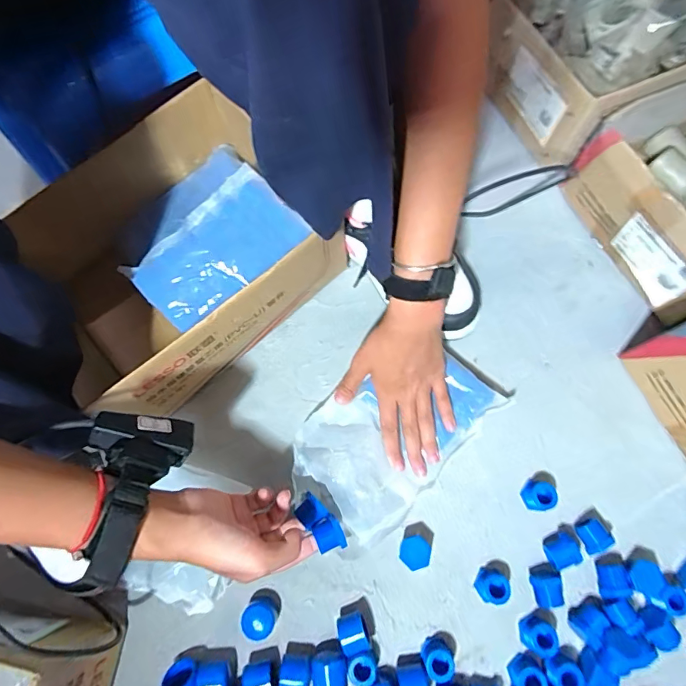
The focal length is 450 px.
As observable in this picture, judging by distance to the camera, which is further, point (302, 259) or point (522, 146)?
point (522, 146)

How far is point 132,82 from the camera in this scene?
0.446 metres

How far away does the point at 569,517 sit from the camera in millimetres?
463

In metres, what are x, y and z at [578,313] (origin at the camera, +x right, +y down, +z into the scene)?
(0.278, -0.034, 0.533)

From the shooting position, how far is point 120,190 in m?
0.496

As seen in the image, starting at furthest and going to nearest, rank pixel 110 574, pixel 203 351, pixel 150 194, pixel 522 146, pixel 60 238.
pixel 522 146 > pixel 150 194 > pixel 60 238 > pixel 203 351 > pixel 110 574

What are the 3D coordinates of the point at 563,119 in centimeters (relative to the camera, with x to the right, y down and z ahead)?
(25.0, -25.3, 51.1)

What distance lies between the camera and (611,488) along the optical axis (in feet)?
1.539

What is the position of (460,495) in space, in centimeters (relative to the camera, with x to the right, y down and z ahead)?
(12.3, 15.9, 47.3)

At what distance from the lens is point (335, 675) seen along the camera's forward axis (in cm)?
40.4

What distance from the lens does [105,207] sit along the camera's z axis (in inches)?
19.43

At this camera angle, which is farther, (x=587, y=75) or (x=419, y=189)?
(x=587, y=75)

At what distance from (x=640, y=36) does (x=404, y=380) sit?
15.60 inches

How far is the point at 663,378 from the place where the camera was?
0.457 metres

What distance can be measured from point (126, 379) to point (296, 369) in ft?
0.616

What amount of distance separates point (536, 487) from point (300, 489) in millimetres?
236

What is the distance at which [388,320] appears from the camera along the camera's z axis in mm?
404

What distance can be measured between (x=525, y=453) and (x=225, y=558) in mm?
324

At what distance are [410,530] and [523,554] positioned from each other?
11.4 cm

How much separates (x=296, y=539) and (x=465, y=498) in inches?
7.75

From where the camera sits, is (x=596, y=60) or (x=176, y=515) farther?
(x=596, y=60)

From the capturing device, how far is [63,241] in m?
0.475

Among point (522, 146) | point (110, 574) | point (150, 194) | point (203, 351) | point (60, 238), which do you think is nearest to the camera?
point (110, 574)
